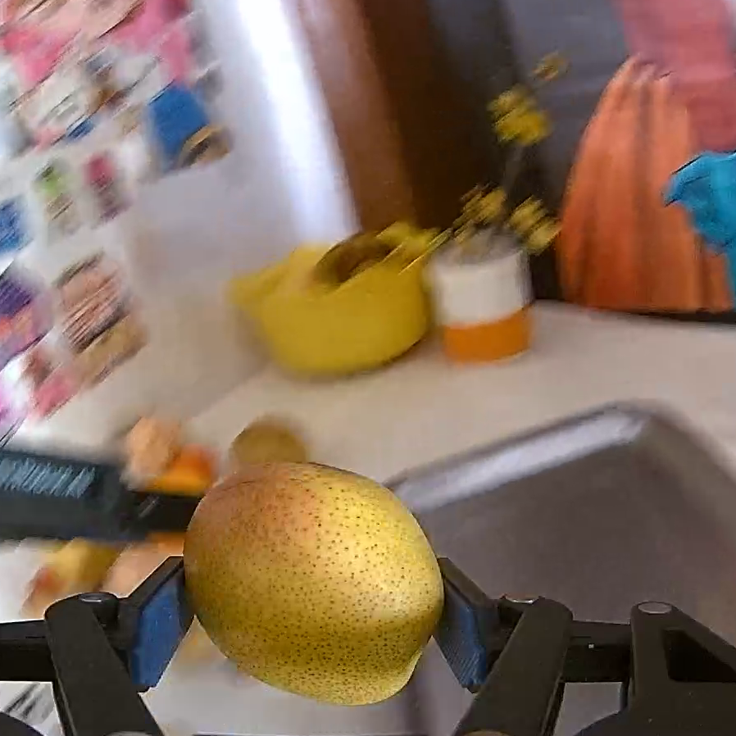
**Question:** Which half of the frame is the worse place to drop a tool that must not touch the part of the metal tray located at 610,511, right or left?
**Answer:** right

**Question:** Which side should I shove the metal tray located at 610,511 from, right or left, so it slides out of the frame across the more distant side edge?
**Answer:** right

